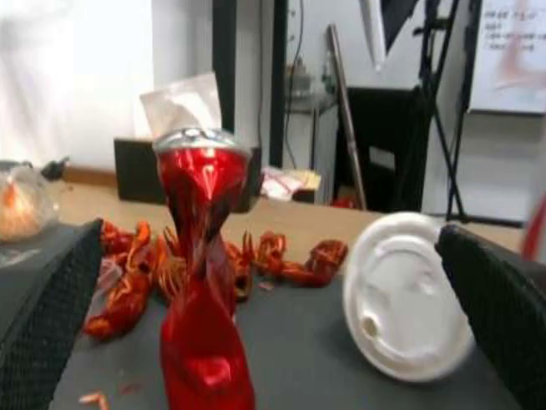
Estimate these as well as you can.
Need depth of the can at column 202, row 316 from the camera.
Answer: Maybe 0.217 m.
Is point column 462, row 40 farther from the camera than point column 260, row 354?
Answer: Yes
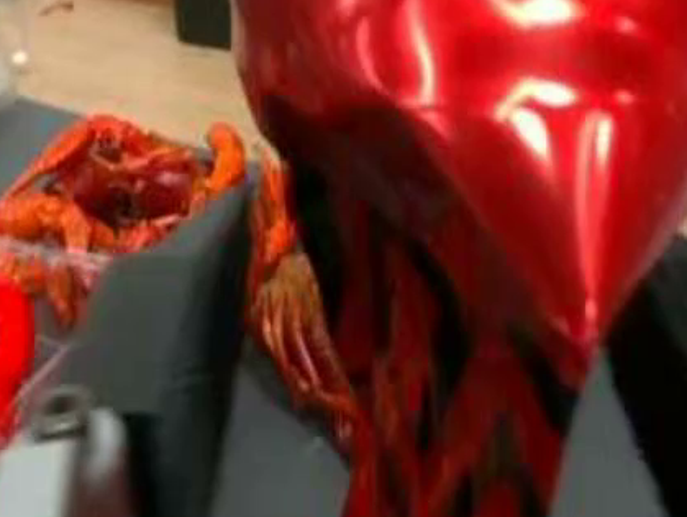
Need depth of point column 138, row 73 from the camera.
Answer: Maybe 0.493 m.
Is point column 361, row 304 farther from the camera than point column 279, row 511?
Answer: No
